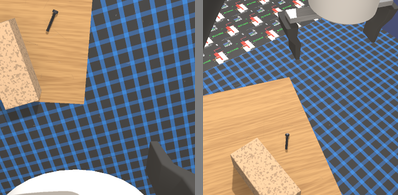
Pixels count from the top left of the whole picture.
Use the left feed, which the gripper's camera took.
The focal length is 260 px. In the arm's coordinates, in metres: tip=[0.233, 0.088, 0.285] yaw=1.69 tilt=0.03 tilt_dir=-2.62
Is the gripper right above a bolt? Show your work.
Bolt: at (51, 19)
Going straight down, the gripper lands at: (71, 53)
Error right in the image ≈ -0.031 m
Error up in the image ≈ 0.055 m
Image right, in the arm's axes = (cos(yaw), sin(yaw)) = (cos(1.69), sin(1.69)) = (-0.119, 0.993)
Image up, in the arm's axes = (-sin(yaw), cos(yaw)) = (-0.993, -0.119)
Move = error right × image right + error up × image up = -0.031 × (-0.119, 0.993) + 0.055 × (-0.993, -0.119) = (-0.051, -0.037) m
Goal = tip + move = (0.233, 0.088) + (-0.051, -0.037) = (0.182, 0.051) m
Distance to move = √((-0.051)² + (-0.037)²) = 0.063 m
Lined up (within 0.02 m)? 0.063 ≥ 0.02, so no
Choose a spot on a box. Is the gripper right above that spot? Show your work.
Box: at (8, 63)
Going straight down, the gripper lands at: (71, 53)
Error right in the image ≈ -0.093 m
Error up in the image ≈ -0.006 m
Image right, in the arm's axes = (cos(yaw), sin(yaw)) = (cos(1.69), sin(1.69)) = (-0.119, 0.993)
Image up, in the arm's axes = (-sin(yaw), cos(yaw)) = (-0.993, -0.119)
Move = error right × image right + error up × image up = -0.093 × (-0.119, 0.993) + (-0.006) × (-0.993, -0.119) = (0.017, -0.092) m
Goal = tip + move = (0.233, 0.088) + (0.017, -0.092) = (0.250, -0.004) m
Distance to move = √(0.017² + (-0.092)²) = 0.094 m
Lined up (within 0.02 m)? 0.094 ≥ 0.02, so no
